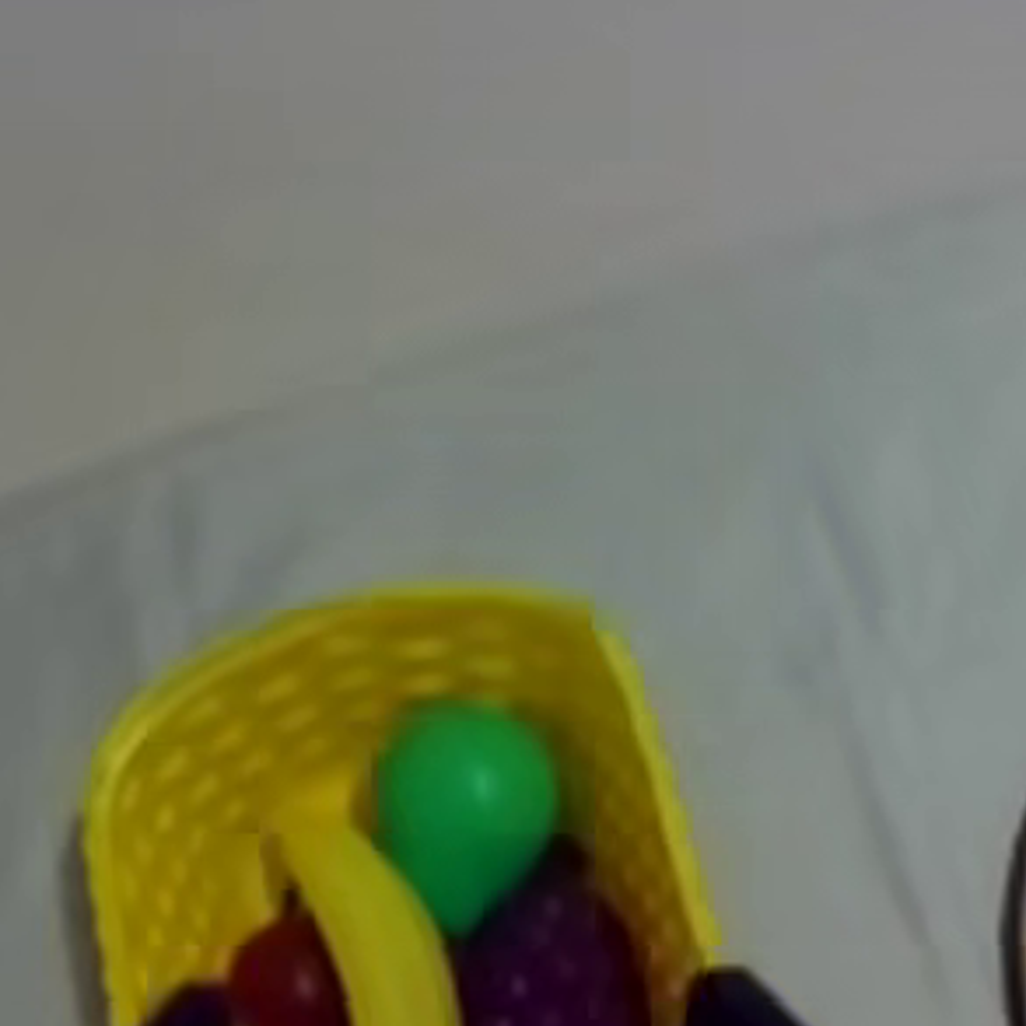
[INFO] dist the small red fruit @ column 281, row 978 to the yellow banana @ column 376, row 992 (cm): 3.9
[INFO] the green pear grip opening (cm): 7.0
[INFO] the yellow basket distance to camera (cm): 46.2
[INFO] the small red fruit range from camera (cm): 47.3
